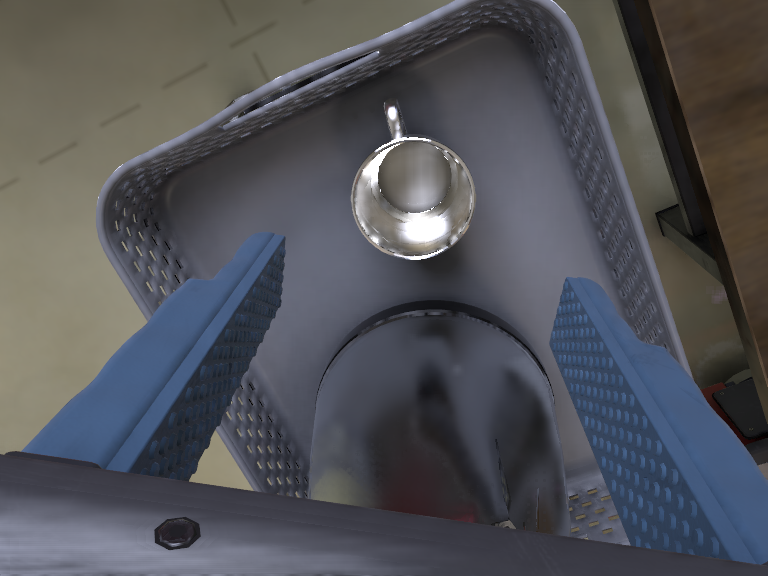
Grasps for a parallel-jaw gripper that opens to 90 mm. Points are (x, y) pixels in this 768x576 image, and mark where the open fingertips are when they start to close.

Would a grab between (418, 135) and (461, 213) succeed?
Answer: No

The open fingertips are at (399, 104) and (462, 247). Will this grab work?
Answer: Yes

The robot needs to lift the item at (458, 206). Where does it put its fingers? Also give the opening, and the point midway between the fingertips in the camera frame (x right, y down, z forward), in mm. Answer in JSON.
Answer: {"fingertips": [[335, 182], [493, 190]], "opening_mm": 84, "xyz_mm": [16, -54, 351]}

